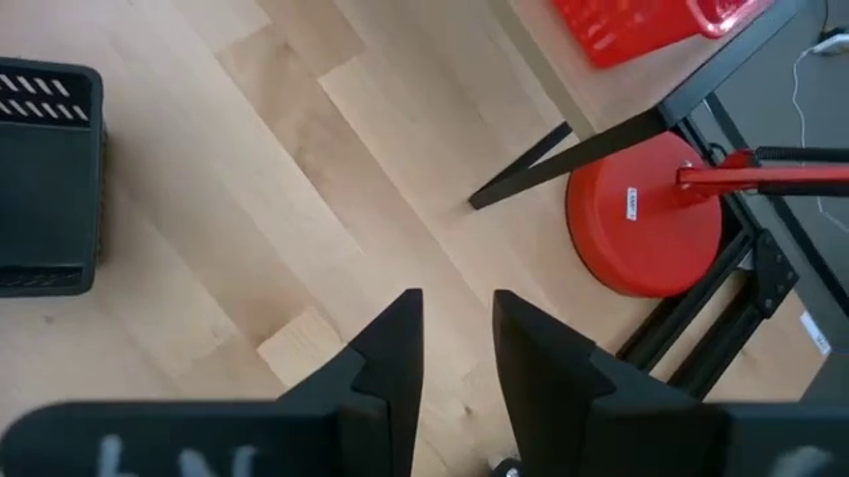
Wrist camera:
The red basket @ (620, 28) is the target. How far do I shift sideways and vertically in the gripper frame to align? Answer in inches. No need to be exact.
Go 3in to the right and 3in up.
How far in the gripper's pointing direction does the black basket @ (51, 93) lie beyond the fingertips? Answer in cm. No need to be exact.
14cm in the pointing direction.
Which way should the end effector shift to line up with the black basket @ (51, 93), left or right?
Pretty sure it's left.
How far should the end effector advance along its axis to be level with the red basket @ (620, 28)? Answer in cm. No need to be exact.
About 10cm, forward only.
